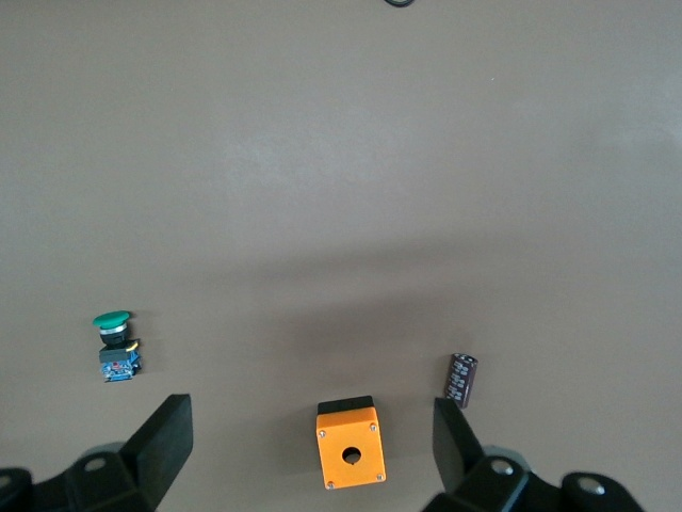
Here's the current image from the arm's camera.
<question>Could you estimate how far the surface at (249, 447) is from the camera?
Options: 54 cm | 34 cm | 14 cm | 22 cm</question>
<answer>54 cm</answer>
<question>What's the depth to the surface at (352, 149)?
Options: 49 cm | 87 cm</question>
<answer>49 cm</answer>
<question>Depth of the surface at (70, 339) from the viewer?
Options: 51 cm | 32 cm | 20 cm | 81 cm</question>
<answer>51 cm</answer>
